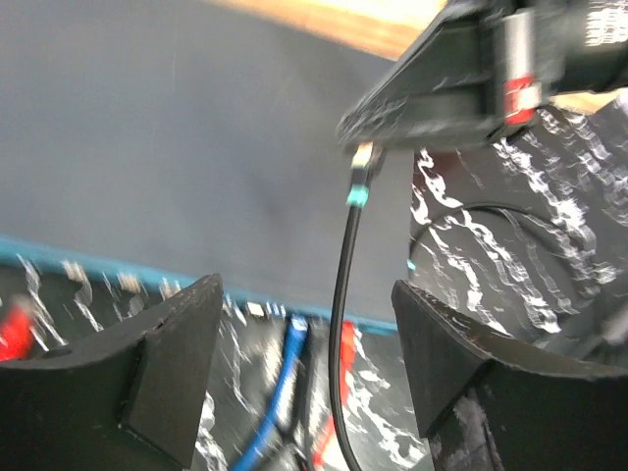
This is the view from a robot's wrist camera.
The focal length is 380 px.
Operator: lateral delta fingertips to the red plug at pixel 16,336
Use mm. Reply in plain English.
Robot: The horizontal offset in the image from the tool tip to the red plug at pixel 16,336 is 214 mm left.
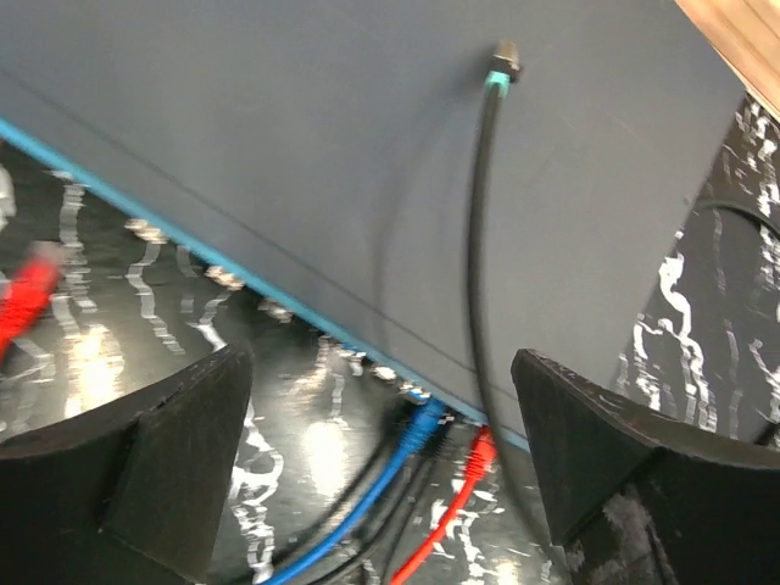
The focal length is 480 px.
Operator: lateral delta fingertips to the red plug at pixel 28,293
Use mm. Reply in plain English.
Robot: The horizontal offset in the image from the tool tip to the red plug at pixel 28,293 is 160 mm left.
